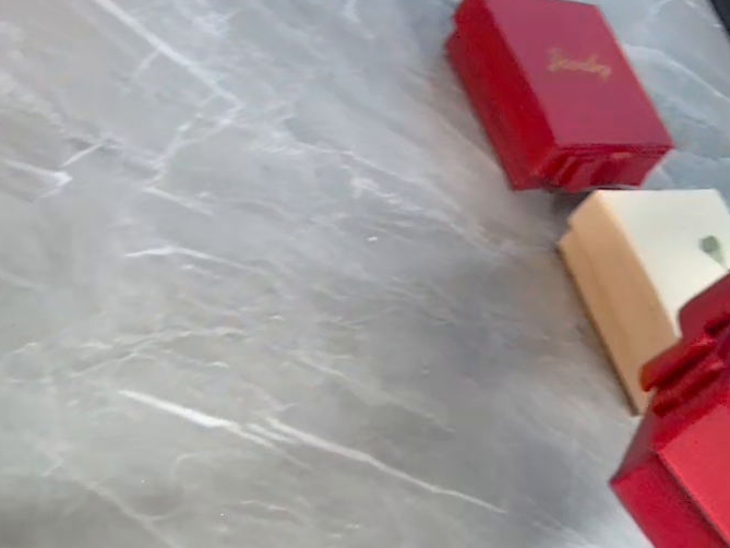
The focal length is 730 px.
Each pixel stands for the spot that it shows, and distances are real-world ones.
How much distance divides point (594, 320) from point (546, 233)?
44 mm

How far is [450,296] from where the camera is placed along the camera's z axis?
11.08 inches

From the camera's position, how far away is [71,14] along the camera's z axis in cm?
27.7

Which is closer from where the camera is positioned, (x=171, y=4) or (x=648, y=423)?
(x=648, y=423)

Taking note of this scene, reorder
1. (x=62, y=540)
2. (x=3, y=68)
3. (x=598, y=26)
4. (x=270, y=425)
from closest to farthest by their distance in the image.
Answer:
(x=62, y=540) → (x=270, y=425) → (x=3, y=68) → (x=598, y=26)

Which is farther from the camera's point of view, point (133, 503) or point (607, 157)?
point (607, 157)

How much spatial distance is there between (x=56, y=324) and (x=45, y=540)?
55 millimetres

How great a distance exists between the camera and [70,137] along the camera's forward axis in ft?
0.825

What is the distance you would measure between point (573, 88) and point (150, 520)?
0.775 ft

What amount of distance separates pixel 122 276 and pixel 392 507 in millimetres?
102

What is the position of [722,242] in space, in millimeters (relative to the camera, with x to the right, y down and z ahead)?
(165, -14, 314)

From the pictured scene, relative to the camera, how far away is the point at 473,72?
13.37 inches

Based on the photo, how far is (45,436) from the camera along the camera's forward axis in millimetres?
203

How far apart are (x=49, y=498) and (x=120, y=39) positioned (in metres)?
0.152

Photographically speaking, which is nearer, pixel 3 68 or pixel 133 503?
pixel 133 503

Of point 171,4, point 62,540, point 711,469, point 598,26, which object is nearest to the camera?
point 711,469

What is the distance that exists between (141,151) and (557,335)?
16.5 centimetres

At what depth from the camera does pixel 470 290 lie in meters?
0.287

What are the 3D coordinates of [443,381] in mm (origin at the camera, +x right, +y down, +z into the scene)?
(29, 36, 260)

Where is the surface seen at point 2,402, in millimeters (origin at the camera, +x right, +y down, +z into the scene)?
(-88, 31, 204)

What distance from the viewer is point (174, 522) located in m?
0.203

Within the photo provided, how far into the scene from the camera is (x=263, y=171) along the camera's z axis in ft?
0.905

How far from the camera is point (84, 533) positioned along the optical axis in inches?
7.65
